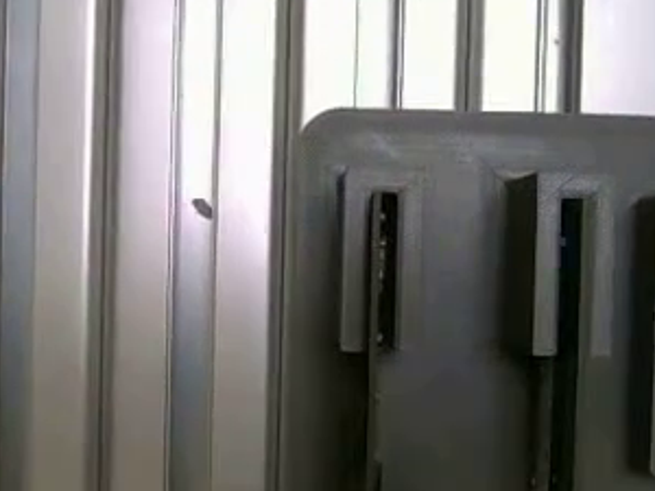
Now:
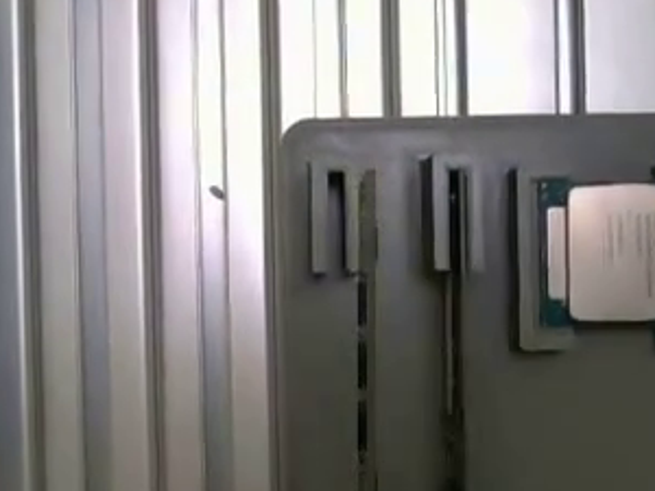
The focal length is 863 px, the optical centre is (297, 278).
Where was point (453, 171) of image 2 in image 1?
[569, 202]
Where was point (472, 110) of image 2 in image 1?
[586, 105]
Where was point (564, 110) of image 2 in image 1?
out of view
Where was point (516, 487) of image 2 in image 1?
out of view
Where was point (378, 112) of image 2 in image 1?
[448, 102]
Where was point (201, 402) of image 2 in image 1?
out of view
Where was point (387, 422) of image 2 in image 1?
out of view
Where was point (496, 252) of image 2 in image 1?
[615, 321]
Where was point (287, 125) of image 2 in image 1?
[311, 113]
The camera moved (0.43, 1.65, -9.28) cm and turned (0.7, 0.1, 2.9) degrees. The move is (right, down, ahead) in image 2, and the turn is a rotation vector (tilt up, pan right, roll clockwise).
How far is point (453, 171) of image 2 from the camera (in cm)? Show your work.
In image 1: (569, 202)
Lens distortion: small
Without the rotation = (569, 202) rotated by (-0.7, -0.1, -2.9) degrees = (563, 199)
Shift in x = 563 - 453 = 110 px
Pixels from centre = 563 - 297 = 266 px
Depth = (focal length * move right - pixels from centre * move ahead) / shift = (863 * 0.43 - 266 * (-9.28)) / 110 = (371.09 - (-2468.48)) / 110 = 2839.57 / 110 = 25.8 cm
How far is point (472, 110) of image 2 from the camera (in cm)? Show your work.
In image 1: (586, 105)
Lens distortion: small
Without the rotation = (586, 105) rotated by (-0.7, -0.1, -2.9) degrees = (575, 102)
Shift in x = 575 - 472 = 103 px
Pixels from centre = 575 - 297 = 278 px
Depth = (focal length * move right - pixels from centre * move ahead) / shift = (863 * 0.43 - 278 * (-9.28)) / 103 = (371.09 - (-2579.84)) / 103 = 2950.93 / 103 = 28.6 cm
